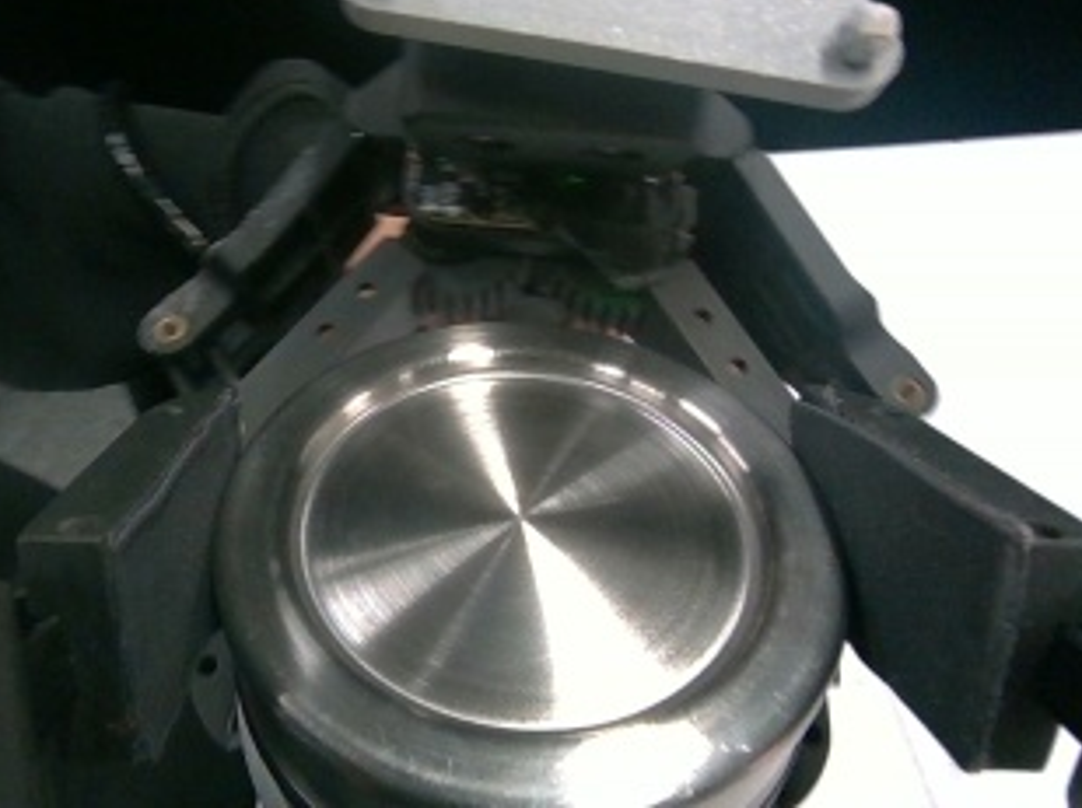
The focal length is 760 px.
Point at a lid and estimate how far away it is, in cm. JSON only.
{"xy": [519, 547], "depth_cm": 7.9}
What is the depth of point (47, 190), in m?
0.26
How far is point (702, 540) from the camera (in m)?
0.08
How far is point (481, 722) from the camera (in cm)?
6.9
